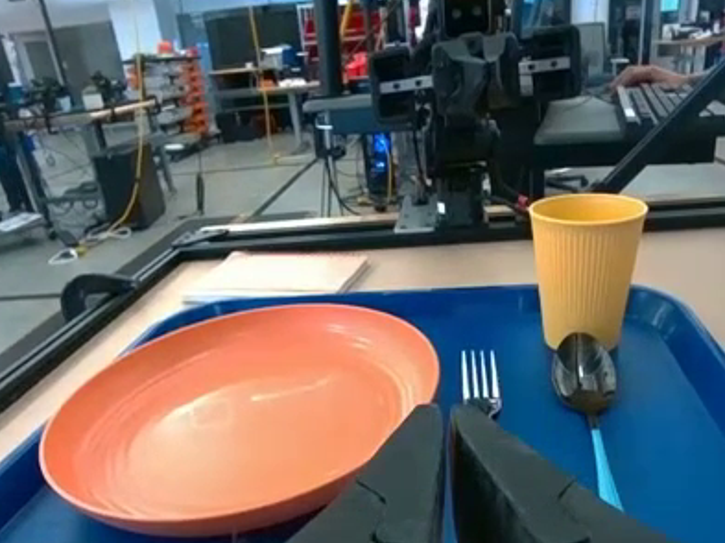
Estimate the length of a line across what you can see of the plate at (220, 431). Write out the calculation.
Actual size ~ 23.5 cm
Edge pixels: (42, 471), (437, 372)
Apparent size = sqrt((437 - 42)**2 + (471 - 372)**2) = 407 px
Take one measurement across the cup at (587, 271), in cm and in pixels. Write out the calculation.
Actual size ~ 6.9 cm
Edge pixels: (537, 271), (631, 271)
Apparent size = 631 - 537 = 94 px
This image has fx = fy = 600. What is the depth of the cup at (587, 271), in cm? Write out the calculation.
Depth = focal length * actual size / apparent size = 600 * 6.9 / 94 = 44.0 cm
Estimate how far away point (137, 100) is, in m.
4.39
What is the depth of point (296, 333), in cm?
48.2
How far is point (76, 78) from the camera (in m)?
4.37
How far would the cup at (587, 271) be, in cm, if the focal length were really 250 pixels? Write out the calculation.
Depth = focal length * actual size / apparent size = 250 * 6.9 / 94 = 18.4 cm
